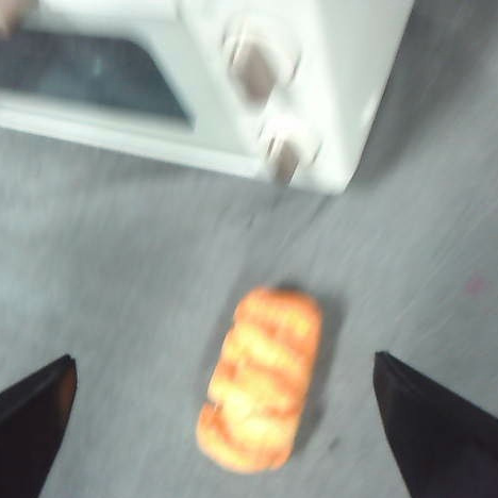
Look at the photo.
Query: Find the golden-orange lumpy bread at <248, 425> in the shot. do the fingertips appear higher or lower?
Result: higher
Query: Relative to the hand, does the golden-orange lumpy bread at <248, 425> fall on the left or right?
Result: right
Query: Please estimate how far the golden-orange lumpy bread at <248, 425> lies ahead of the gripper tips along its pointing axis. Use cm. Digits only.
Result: 11.6
